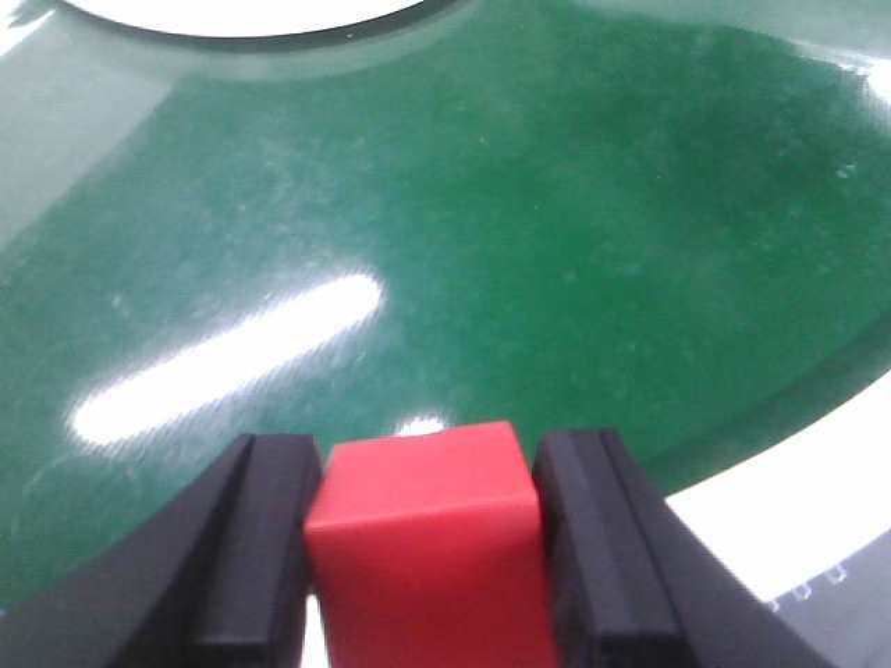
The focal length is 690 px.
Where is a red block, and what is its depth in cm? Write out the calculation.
Location: (425, 522)
Opposite edges: (313, 568), (540, 543)
Span in pixels = sqrt((540 - 313)^2 + (568 - 543)^2) = 228 px
Actual span ≈ 3.3 cm
Depth = focal length * actual span / span in pixels = 690 * 3.3 / 228 = 10.0 cm
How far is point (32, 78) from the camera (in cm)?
61.4
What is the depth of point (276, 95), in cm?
59.1
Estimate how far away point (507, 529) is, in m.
0.101
